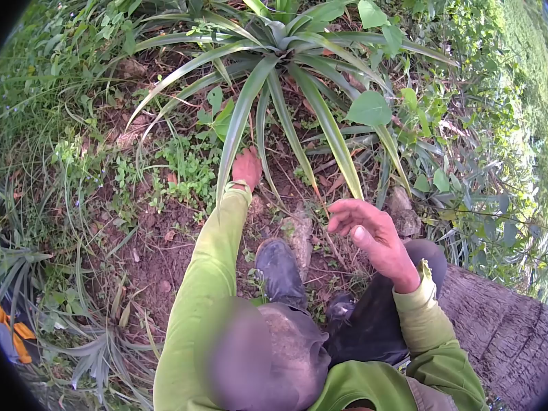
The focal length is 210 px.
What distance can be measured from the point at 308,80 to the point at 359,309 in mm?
630

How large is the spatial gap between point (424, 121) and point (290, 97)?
447mm

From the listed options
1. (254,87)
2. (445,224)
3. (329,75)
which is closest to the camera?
(254,87)

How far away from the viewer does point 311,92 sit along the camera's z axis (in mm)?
505

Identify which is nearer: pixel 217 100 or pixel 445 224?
pixel 217 100

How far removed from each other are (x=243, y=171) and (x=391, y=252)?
44.0 centimetres

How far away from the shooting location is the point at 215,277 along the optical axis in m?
0.306

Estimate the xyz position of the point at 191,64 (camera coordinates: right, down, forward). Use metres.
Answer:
(-0.173, -0.280, 0.328)

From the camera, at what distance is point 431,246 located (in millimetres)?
321

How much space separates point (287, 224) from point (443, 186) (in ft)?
1.643

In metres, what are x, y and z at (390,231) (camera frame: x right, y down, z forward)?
(0.151, 0.036, 0.243)

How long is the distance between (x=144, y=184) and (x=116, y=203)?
0.420 ft

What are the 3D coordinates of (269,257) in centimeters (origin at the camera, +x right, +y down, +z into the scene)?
(-1.3, 13.6, 53.9)

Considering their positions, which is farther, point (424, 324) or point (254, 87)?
point (254, 87)

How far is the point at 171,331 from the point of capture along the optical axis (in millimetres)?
221

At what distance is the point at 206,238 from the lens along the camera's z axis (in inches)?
14.26

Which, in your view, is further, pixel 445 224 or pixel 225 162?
pixel 445 224

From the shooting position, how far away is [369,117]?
38.6 cm

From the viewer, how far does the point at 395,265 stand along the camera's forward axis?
0.236 metres

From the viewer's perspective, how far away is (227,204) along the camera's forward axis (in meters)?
0.455

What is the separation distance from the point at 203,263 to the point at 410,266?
317mm

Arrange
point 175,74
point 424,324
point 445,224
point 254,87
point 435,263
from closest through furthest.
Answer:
point 424,324, point 435,263, point 175,74, point 254,87, point 445,224

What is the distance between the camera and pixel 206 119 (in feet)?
1.801
